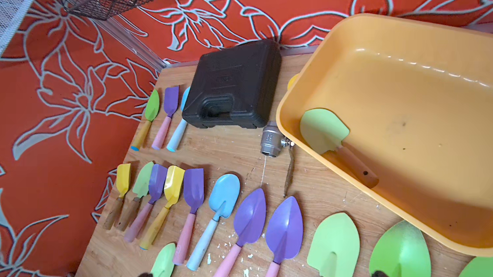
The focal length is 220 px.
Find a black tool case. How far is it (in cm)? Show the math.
Location: (232, 90)
Opposite edges: (223, 125), (241, 45)
Apparent size = sqrt((241 - 223)^2 + (125 - 45)^2) = 82 px
Real size: about 19.1 cm
Distance from the camera = focal length * real size / apparent size = 220 * 19.1 / 82 = 51.2 cm
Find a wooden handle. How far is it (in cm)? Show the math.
Location: (359, 169)
Opposite edges: (336, 148), (376, 185)
Apparent size = sqrt((376 - 336)^2 + (185 - 148)^2) = 54 px
Real size: about 8.7 cm
Distance from the camera = focal length * real size / apparent size = 220 * 8.7 / 54 = 35.4 cm
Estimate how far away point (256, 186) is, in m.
0.47
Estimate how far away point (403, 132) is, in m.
0.36
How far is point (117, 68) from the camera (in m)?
0.75
